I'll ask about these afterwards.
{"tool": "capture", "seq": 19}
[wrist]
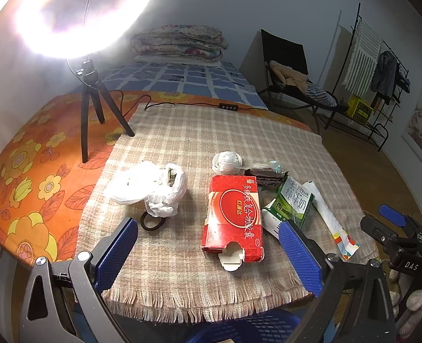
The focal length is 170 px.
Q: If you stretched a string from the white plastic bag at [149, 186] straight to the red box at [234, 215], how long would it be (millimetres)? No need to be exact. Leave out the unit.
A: 126
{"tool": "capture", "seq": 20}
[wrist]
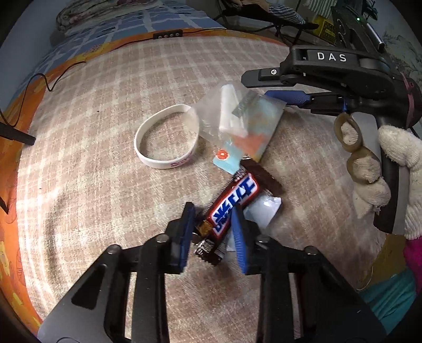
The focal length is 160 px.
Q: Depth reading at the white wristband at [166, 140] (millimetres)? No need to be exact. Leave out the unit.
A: 149
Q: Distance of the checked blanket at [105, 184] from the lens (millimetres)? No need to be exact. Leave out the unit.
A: 122
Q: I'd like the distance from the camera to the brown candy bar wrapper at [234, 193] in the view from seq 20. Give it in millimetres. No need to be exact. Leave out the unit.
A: 119
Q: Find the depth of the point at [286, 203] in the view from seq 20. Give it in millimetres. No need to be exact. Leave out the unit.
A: 137
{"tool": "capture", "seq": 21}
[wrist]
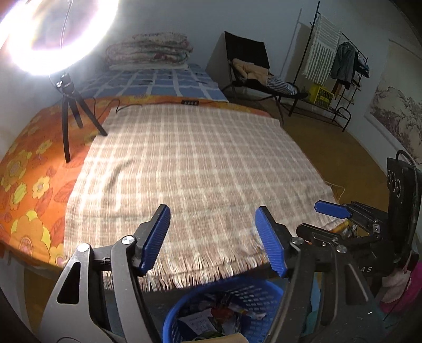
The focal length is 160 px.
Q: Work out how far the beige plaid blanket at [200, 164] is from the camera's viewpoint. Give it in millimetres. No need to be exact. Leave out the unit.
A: 356
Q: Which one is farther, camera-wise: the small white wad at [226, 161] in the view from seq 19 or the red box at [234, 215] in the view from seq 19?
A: small white wad
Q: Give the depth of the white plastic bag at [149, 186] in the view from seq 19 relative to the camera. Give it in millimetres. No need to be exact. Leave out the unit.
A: 234
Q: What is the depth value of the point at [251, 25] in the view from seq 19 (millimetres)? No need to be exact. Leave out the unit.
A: 1245
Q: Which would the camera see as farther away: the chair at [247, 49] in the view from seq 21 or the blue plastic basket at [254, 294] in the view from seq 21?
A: chair
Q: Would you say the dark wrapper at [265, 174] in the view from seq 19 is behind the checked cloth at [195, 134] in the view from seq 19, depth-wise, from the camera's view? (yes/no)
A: no
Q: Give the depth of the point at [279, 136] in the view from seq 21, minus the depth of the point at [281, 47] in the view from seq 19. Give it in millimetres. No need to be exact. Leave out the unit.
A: -750
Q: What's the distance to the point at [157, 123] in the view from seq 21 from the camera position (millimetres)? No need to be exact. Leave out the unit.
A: 434
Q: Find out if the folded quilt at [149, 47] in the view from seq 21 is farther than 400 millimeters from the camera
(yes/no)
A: yes
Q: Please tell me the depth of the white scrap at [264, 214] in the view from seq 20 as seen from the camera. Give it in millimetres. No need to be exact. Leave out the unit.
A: 120
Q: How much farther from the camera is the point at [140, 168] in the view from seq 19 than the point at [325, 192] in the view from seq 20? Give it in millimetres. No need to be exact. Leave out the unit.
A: 111
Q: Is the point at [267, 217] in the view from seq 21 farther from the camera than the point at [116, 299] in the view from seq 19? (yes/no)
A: no
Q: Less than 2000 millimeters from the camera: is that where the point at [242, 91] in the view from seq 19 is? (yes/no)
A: yes
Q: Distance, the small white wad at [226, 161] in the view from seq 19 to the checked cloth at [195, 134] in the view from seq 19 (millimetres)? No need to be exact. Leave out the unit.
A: 140
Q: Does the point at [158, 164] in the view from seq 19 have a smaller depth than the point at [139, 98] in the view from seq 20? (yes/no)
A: no
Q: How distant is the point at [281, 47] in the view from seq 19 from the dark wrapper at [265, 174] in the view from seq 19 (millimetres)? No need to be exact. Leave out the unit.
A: 1710
